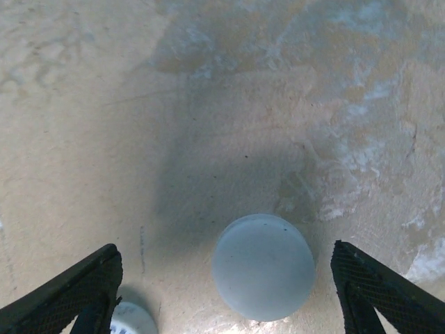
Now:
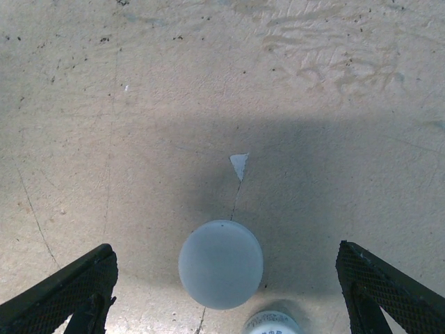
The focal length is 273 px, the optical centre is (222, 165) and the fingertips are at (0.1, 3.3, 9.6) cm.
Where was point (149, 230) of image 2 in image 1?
out of view
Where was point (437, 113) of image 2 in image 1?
[140, 52]
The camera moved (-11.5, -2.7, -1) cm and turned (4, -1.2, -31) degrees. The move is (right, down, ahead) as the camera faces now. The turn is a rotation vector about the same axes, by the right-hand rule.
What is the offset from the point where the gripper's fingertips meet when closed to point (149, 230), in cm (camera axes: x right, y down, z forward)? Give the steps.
In image 1: out of view, so can't triangulate
Depth ≈ 14.0 cm
Right of the camera = (x − centre x) × depth / focal length = (149 − 222) × 14.0 / 273 = -3.7 cm
Down from the camera = (y − centre y) × depth / focal length = (230 − 165) × 14.0 / 273 = 3.3 cm
From the fingertips = (right, down, depth) − fingertips = (-3.7, 3.3, 14.0) − (0.1, 3.3, 9.6) = (-3.8, 0.0, 4.4) cm
Would closing now pinch that exact spot? no
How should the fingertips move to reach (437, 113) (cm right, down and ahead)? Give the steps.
In image 1: (140, 52)
Lens distortion: small
With the camera's turn undone = (140, 52) rotated by (-4, 1.2, 31) degrees = (211, 50)
Disparity in x = 211 − 437 = -226 px
Pixels from centre = 211 − 222 = -11 px
Depth = (focal length × move right − pixels from centre × move ahead) / disparity = (273 × (-11.5) − (-11) × (-1)) / (-226) = (-3139.5 − 11) / (-226) = -3150.5 / (-226) = 13.9 cm
Right of the camera ≈ 11.1 cm
Down from the camera ≈ -2.7 cm
From the fingertips = (right, down, depth) − fingertips = (11.1, -2.7, 13.9) − (0.1, 3.3, 9.6) = (11.0, -6.0, 4.3) cm
Would closing now pinch that exact spot? no
